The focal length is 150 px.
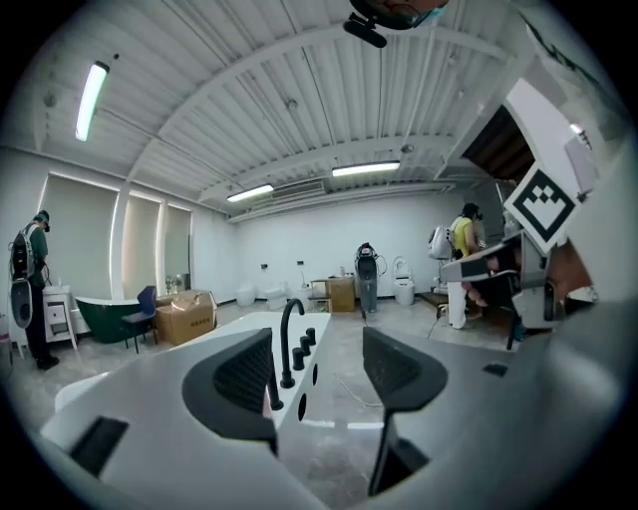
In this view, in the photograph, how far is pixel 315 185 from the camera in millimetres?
3274

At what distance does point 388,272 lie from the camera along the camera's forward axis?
3589 millimetres

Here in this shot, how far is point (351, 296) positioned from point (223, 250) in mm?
4014

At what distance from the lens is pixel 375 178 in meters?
3.434

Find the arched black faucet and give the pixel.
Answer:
(286,340)

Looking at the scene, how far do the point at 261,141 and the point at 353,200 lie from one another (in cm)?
260.9

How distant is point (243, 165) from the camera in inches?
102.46

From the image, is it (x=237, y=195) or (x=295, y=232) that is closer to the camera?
(x=237, y=195)

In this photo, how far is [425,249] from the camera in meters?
3.352

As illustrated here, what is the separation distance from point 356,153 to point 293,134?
3.553 feet

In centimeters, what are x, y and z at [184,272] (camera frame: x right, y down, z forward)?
(-346.7, 46.9, 319.7)

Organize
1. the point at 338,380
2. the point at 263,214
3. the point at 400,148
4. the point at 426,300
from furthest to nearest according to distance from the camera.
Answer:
the point at 263,214 → the point at 426,300 → the point at 400,148 → the point at 338,380

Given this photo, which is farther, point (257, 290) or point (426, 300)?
point (257, 290)

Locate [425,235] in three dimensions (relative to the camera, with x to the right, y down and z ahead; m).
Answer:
(2.758, -0.488, 3.355)

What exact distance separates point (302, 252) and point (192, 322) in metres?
3.038

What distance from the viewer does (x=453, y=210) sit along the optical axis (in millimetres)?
3142

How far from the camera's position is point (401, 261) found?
3387 mm

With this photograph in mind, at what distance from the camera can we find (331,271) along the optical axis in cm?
398.3
